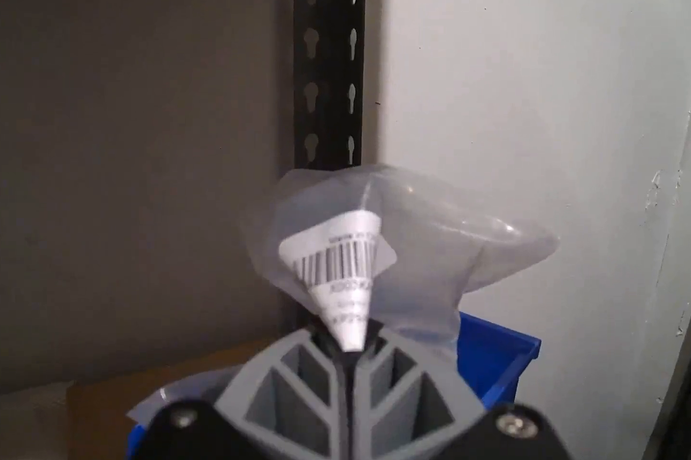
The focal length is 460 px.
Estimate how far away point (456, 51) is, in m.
0.424
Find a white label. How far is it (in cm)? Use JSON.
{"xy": [334, 257], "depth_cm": 11.9}
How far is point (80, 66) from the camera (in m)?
0.271
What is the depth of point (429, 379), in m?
0.094
